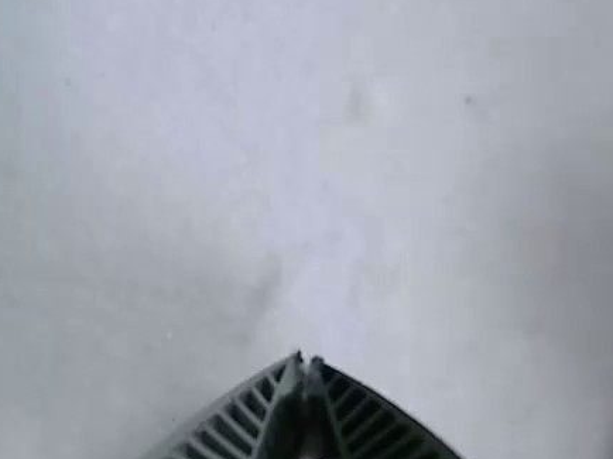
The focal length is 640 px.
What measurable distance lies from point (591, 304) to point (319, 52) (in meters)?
0.085

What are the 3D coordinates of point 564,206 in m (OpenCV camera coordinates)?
(0.059, -0.005, 0.146)

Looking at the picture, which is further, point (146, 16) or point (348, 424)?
point (146, 16)

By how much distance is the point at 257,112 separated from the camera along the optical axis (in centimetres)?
14.9

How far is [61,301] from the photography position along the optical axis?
0.150 m

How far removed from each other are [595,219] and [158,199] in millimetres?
100

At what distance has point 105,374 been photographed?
0.148m

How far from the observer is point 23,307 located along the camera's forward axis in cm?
15.0

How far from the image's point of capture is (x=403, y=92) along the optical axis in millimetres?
148

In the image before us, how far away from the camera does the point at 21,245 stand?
0.494ft

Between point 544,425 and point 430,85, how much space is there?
0.083 meters

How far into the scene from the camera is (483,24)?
0.487ft

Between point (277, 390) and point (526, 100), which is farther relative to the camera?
point (526, 100)

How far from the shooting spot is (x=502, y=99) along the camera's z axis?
14.8cm

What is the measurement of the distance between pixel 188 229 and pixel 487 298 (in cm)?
7.1

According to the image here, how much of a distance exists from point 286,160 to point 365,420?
6.3 cm

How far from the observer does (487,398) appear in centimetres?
14.6

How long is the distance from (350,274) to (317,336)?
16 mm

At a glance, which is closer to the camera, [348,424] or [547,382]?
[348,424]

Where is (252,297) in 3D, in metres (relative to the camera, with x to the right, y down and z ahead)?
(-0.013, 0.016, 0.148)

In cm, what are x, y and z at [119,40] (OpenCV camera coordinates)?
(-4.3, -4.3, 15.1)
